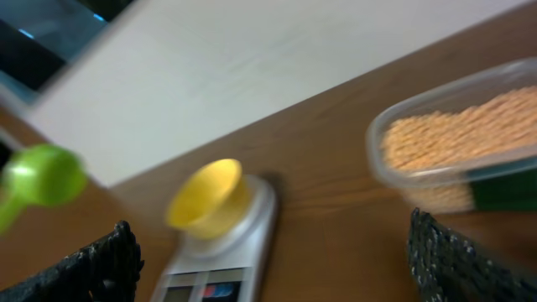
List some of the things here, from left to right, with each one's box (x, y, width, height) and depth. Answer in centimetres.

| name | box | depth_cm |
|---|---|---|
| green spoon | [0, 144, 86, 90] | 18.6 |
| white kitchen scale | [152, 175, 125, 127] | 32.7 |
| yellow bowl | [166, 159, 85, 80] | 41.2 |
| clear plastic container | [367, 58, 170, 155] | 20.4 |

